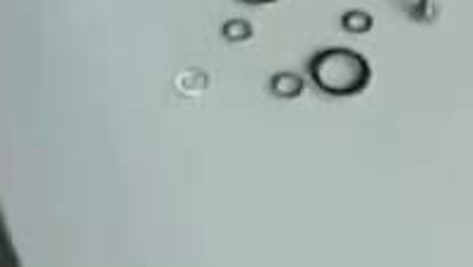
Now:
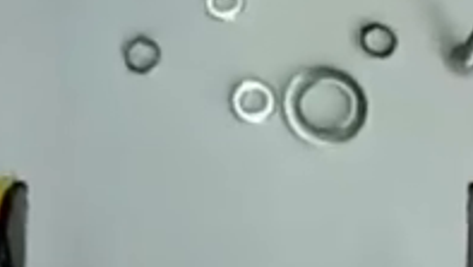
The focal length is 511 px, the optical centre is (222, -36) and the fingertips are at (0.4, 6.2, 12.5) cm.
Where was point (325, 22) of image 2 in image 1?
[315, 21]
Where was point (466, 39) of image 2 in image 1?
out of view
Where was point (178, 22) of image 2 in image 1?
[207, 53]
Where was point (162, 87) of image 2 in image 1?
[212, 98]
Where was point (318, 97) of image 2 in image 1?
[330, 69]
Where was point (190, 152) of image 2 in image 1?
[252, 133]
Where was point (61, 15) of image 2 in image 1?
[110, 75]
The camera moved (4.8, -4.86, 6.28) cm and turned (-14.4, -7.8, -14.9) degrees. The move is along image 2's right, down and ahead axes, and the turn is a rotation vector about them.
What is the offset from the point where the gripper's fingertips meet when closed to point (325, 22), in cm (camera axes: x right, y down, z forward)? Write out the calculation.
Same point in image 1: (315, 21)
Lens distortion: small
With the camera's turn undone = (315, 21) rotated by (14.4, 7.8, 14.9) degrees = (387, -75)
Shift in y = -75 - 22 = -97 px
Pixels from centre = -75 - (-36) = -39 px
Depth = (focal length * move down - pixels from centre * move ahead) / shift = (511 * (-4.86) - (-39) * 6.28) / (-97) = (-2483.46 - (-244.92)) / (-97) = -2238.54 / (-97) = 23.1 cm
Right of the camera = (x - centre x) * depth / focal length = (325 - 222) * 23.1 / 511 = 4.7 cm
Down from the camera = (y - centre y) * depth / focal length = (22 - (-36)) * 23.1 / 511 = 2.6 cm
From the fingertips = (right, down, depth) - fingertips = (4.7, 2.6, 23.1) - (0.4, 6.2, 12.5) = (4.3, -3.6, 10.6) cm
Between the fingers? no
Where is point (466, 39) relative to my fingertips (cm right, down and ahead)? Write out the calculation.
Same point in image 1: out of view, so can't triangulate
Depth: about 20.1 cm
Right of the camera: about 10.6 cm
Down from the camera: about 3.2 cm
From the fingertips = (right, down, depth) - fingertips = (10.6, 3.2, 20.1) - (0.4, 6.2, 12.5) = (10.2, -3.0, 7.6) cm
Between the fingers? no
